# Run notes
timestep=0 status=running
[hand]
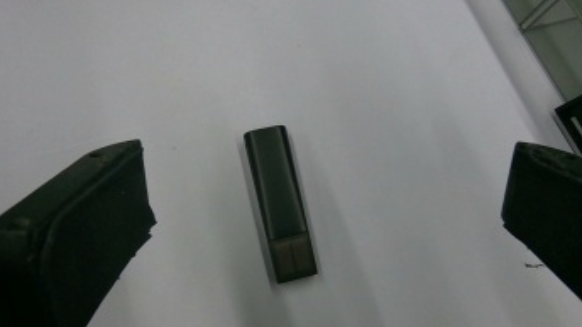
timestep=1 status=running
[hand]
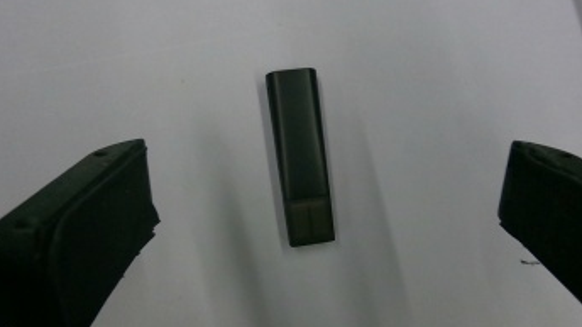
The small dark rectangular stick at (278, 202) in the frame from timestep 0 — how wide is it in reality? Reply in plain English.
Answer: The true width of the small dark rectangular stick at (278, 202) in the frame from timestep 0 is 17 mm.
